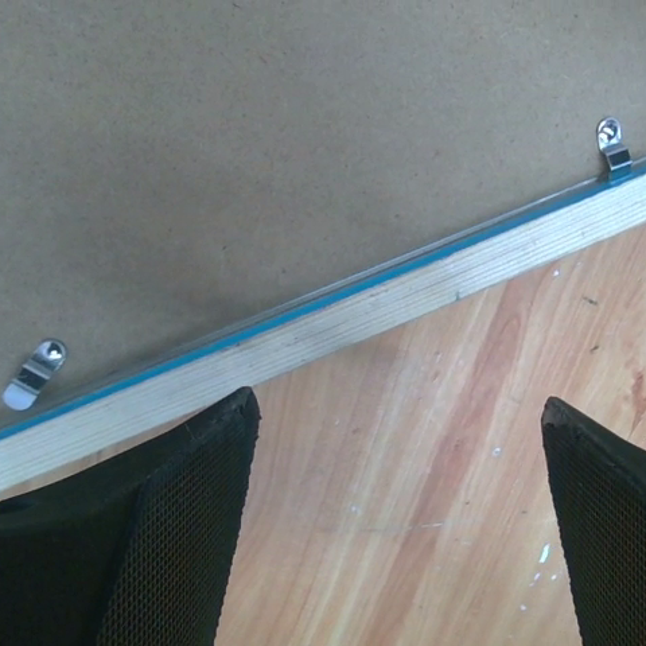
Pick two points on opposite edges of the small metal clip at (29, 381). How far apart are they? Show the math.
Actual size ~ 2.5 cm
Opposite edges: (10, 407), (59, 342)
Size in pixels = sqrt((59 - 10)**2 + (407 - 342)**2) = 81 px
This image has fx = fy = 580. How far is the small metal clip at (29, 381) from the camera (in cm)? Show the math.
Depth = focal length * actual size / size in pixels = 580 * 2.5 / 81 = 17.9 cm
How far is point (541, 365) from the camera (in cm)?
20.9
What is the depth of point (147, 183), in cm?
16.4
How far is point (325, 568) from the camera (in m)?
0.216
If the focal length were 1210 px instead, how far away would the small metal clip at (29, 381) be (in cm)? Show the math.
Depth = focal length * actual size / size in pixels = 1210 * 2.5 / 81 = 37.3 cm
